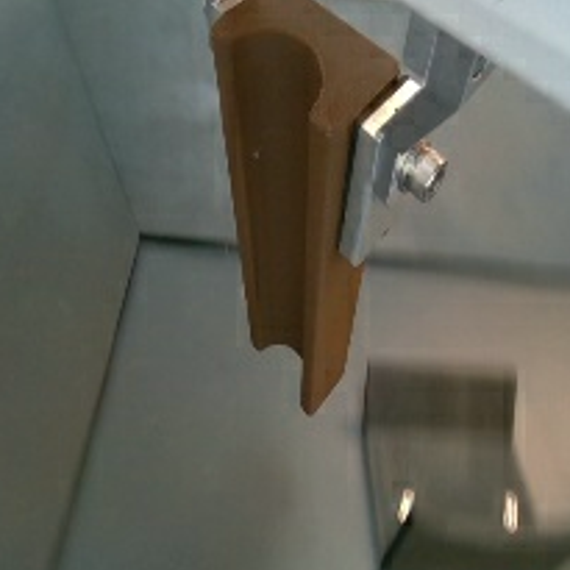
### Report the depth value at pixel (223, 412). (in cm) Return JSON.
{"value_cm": 34.3}

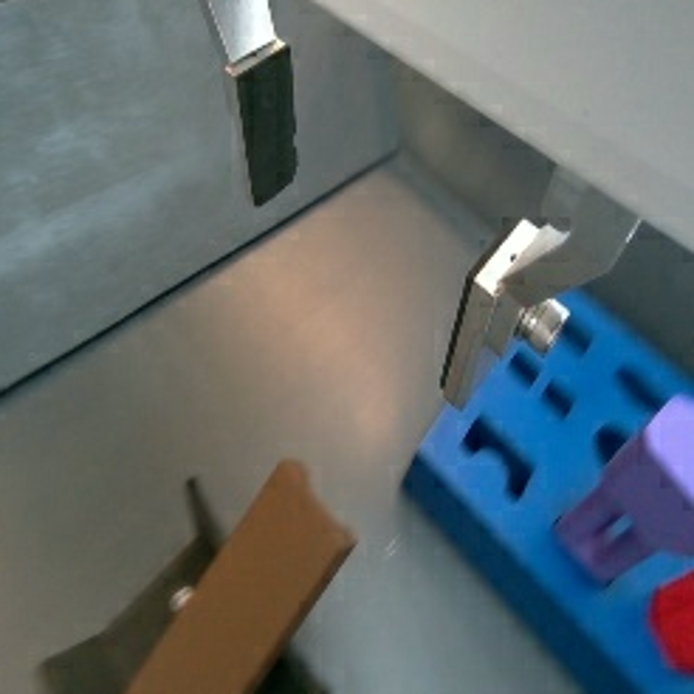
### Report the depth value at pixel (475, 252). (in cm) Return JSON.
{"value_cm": 51.9}

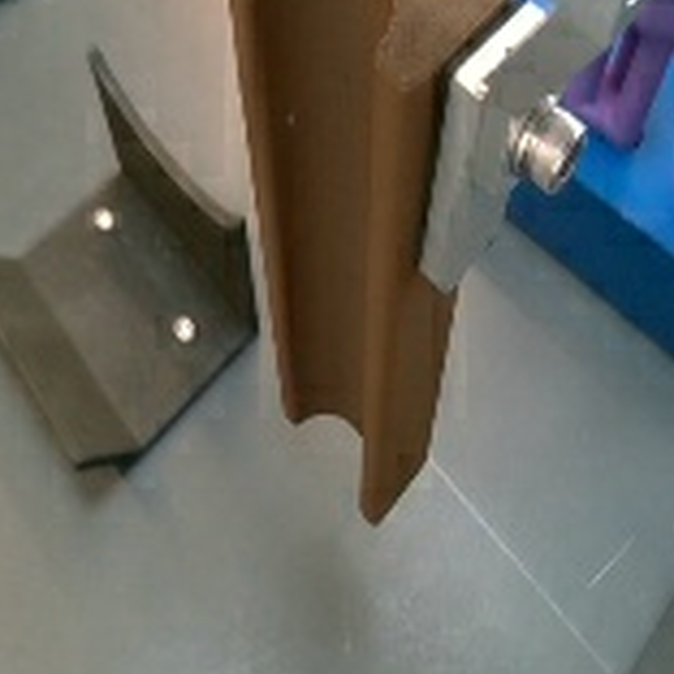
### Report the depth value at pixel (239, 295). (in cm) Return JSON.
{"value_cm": 33.8}

